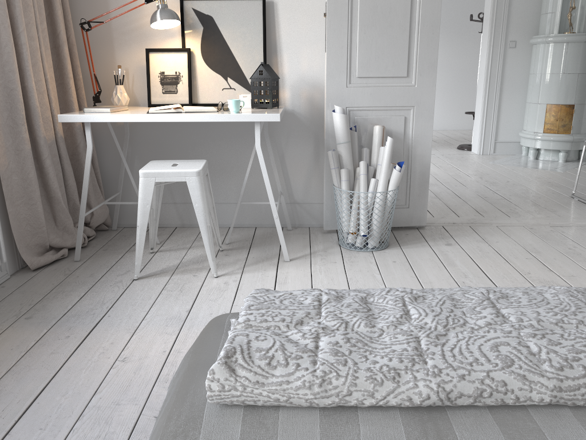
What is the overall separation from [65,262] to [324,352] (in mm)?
2380

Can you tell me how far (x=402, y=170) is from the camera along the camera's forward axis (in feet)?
9.16

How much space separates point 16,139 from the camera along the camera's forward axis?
2436 mm

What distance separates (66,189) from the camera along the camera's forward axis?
2852mm

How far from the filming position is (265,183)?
8.51ft

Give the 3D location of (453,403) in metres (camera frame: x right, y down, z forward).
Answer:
(0.20, 0.23, 0.63)

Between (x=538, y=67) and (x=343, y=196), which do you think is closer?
(x=343, y=196)

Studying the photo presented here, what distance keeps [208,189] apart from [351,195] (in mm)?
821

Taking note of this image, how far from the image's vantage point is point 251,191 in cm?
327

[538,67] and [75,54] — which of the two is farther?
[538,67]

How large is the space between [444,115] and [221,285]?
734 centimetres

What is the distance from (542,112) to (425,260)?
3.78m

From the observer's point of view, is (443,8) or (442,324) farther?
(443,8)

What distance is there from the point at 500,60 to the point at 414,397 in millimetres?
6070

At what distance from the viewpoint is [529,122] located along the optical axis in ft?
18.9

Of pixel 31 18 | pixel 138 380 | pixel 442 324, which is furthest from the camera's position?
pixel 31 18

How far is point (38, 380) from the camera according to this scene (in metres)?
1.67

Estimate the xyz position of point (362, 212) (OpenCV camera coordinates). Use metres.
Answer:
(0.39, -0.03, 2.84)

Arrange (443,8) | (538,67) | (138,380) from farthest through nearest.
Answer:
(443,8), (538,67), (138,380)

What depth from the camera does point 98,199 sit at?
10.2 feet

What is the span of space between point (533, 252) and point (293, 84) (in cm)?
169

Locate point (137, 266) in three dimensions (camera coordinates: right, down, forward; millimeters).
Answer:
(-757, 232, 2464)

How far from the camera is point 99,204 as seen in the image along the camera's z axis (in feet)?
9.49
